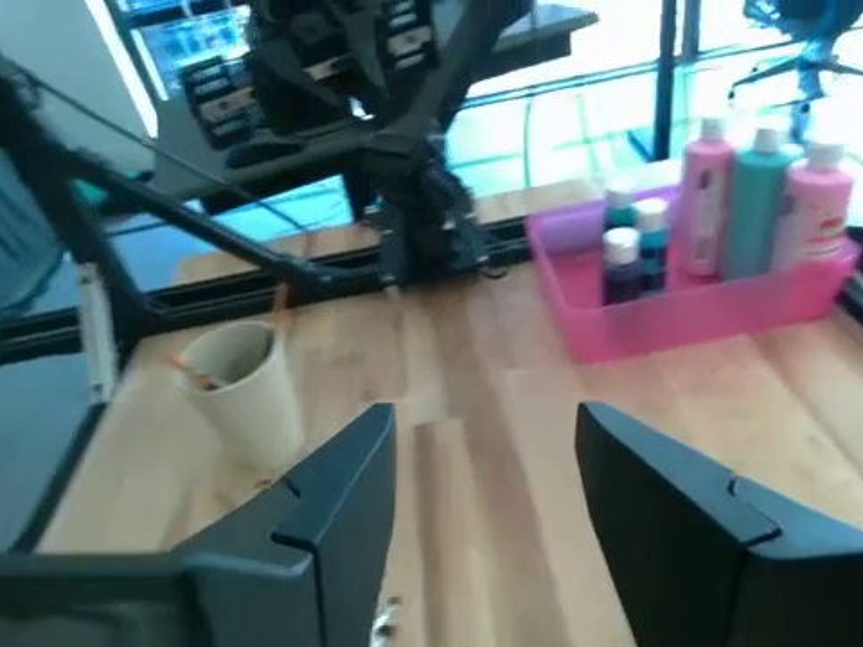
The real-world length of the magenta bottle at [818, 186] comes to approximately 0.098m.
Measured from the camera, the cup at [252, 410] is 0.442m away.
